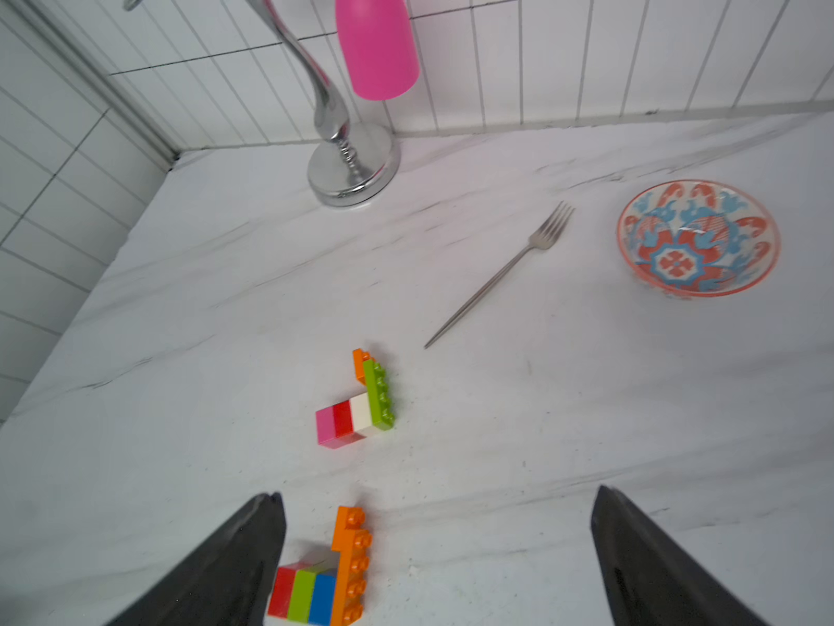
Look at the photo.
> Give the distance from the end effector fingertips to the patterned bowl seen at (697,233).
approx 382 millimeters
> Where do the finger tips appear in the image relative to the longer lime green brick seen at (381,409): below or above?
In the image, the finger tips are below the longer lime green brick seen at (381,409).
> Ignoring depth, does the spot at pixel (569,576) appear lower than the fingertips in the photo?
Yes.
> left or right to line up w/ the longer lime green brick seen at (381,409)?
I'd say left.
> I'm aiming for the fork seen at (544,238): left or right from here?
Right, no doubt.
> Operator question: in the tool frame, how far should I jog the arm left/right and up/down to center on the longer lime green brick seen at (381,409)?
Shift 56 millimeters left and 143 millimeters down.
